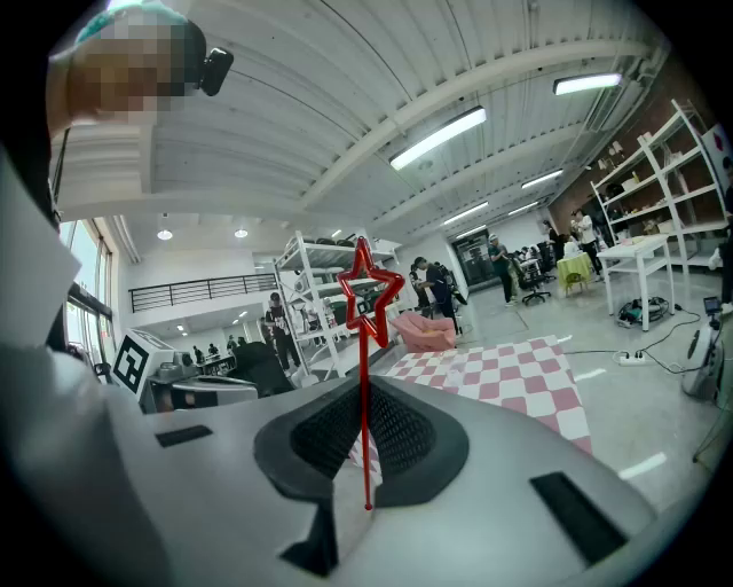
Question: Guess how far point (312,179) is from the lens. Tell me briefly.
Answer: 208 centimeters.

Question: whats closer to the camera point (460,202) or point (299,257)
Tell me briefly.
Answer: Point (299,257).

Question: I'd like to know how much farther point (234,284) is than point (491,161) from where the camera is. Tell me briefly.
Answer: Just about 398 centimeters.

Question: Estimate how far from the lens point (474,342) is. Tell me briefly.
Answer: Estimated at 248 centimeters.

Question: How long would a straight line from point (460,202) to point (312,179) be? Tell me briefly.
Answer: Best guess: 408 centimeters.

